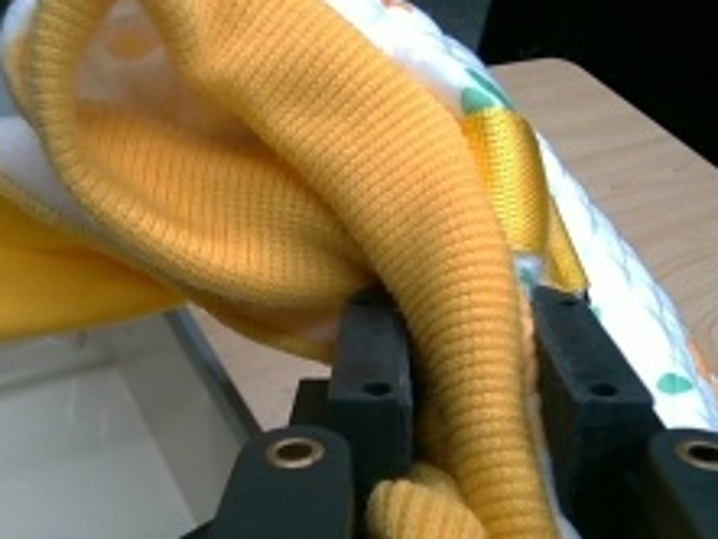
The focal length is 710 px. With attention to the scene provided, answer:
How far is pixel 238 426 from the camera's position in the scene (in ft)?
0.699

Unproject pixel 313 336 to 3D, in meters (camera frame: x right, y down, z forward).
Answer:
(-0.008, 0.012, 0.121)

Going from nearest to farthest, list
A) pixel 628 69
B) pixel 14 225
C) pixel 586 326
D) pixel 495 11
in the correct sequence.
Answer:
1. pixel 586 326
2. pixel 14 225
3. pixel 628 69
4. pixel 495 11

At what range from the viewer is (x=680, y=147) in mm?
576

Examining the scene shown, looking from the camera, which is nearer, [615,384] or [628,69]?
[615,384]

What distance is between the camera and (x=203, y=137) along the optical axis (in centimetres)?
10.5

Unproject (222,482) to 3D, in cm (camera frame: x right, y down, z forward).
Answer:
(-4.5, 7.1, 23.4)

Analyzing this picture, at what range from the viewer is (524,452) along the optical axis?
8.2cm

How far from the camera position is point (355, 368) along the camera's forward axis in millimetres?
83

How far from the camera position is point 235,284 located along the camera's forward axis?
103 millimetres

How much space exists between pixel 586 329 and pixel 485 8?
2479mm

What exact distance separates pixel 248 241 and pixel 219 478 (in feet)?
0.504

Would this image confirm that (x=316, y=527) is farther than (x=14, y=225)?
No

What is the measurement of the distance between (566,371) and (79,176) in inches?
2.67

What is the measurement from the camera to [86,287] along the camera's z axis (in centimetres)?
14.2

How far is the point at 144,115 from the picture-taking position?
10.2 centimetres

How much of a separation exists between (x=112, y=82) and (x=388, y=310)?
0.050 meters
